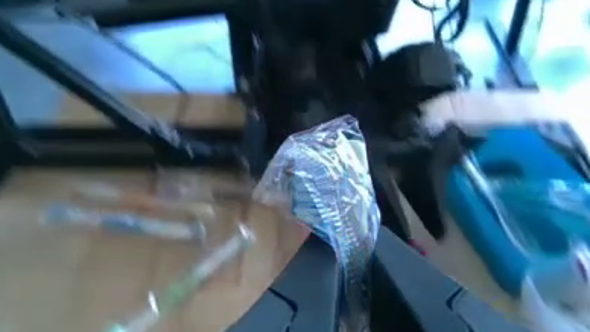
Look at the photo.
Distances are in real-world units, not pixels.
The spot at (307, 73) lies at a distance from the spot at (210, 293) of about 9.3 in.
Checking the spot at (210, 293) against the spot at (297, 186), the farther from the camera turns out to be the spot at (210, 293).
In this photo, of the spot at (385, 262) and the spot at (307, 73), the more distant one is the spot at (307, 73).
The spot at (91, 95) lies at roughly 22.1 in from the camera.
